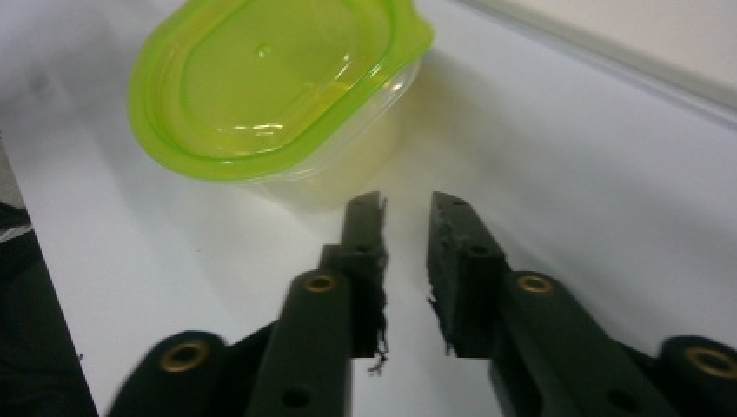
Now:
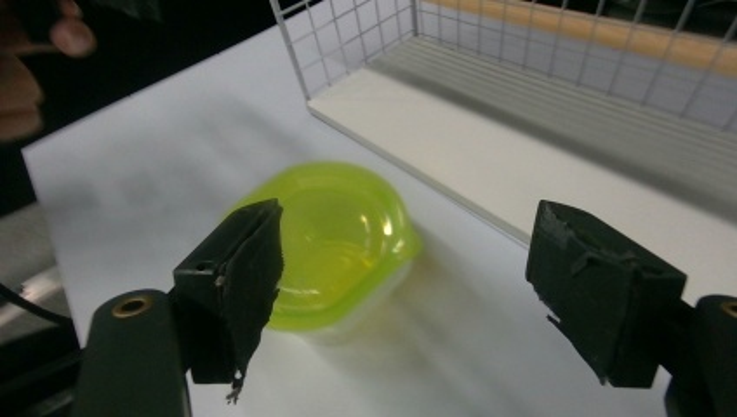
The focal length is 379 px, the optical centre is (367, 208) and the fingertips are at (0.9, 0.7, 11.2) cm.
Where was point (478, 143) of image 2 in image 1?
out of view
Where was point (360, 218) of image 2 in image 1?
[338, 27]
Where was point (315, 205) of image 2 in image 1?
[276, 10]
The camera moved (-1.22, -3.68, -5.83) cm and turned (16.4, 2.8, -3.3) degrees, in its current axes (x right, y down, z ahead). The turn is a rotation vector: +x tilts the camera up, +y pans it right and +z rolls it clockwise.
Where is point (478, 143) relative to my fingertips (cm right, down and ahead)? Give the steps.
Same point in image 1: out of view, so can't triangulate
Estimated depth ≈ 28.8 cm
Right of the camera = (x - centre x) * depth / focal length = (478 - 367) * 28.8 / 379 = 8.4 cm
Down from the camera = (y - centre y) * depth / focal length = (143 - 208) * 28.8 / 379 = -4.9 cm
Offset = (right, down, depth) - fingertips = (8.4, -4.9, 28.8) - (0.9, 0.7, 11.2) = (7.5, -5.6, 17.6) cm
Between the fingers? no
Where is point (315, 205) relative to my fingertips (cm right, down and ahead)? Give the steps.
Same point in image 1: (276, 10)
Lens distortion: small
Without the rotation = (276, 10) rotated by (-16.4, -2.8, 3.3) degrees = (274, 127)
Shift in y = 127 - 205 = -78 px
Pixels from centre = 127 - 208 = -81 px
Depth = (focal length * move down - pixels from centre * move ahead) / shift = (379 * (-3.68) - (-81) * (-5.83)) / (-78) = (-1394.72 - 472.23) / (-78) = -1866.95 / (-78) = 23.9 cm
Right of the camera = (x - centre x) * depth / focal length = (315 - 367) * 23.9 / 379 = -3.3 cm
Down from the camera = (y - centre y) * depth / focal length = (205 - 208) * 23.9 / 379 = -0.2 cm
Offset = (right, down, depth) - fingertips = (-3.3, -0.2, 23.9) - (0.9, 0.7, 11.2) = (-4.2, -0.9, 12.7) cm
Between the fingers? no
